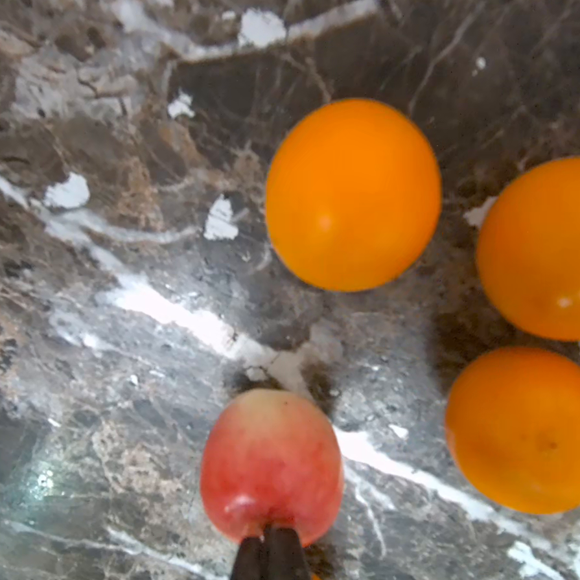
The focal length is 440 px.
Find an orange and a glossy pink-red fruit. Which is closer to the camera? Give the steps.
Orange: pixel (355, 171), depth ≈ 7.1 cm
Glossy pink-red fruit: pixel (273, 468), depth ≈ 9.4 cm
Compare the depths: 7.1 < 9.4
Answer: orange
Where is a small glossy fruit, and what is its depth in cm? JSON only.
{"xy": [527, 419], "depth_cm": 8.5}
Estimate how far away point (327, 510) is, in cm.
9.7
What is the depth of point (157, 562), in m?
0.151
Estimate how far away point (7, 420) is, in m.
0.137
